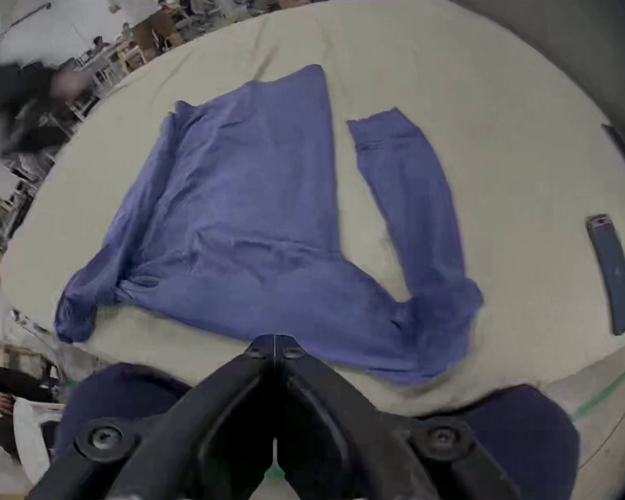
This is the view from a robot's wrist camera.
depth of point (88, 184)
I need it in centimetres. Point (88, 184) sits about 43.3 centimetres away.
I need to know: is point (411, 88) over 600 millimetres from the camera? No.
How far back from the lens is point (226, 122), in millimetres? About 373 millimetres from the camera.
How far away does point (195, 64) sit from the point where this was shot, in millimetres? I'd estimate 611 millimetres.
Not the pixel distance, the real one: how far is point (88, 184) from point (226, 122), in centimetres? roughly 43.6 centimetres
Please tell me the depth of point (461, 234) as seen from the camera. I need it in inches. 9.0 inches, roughly.
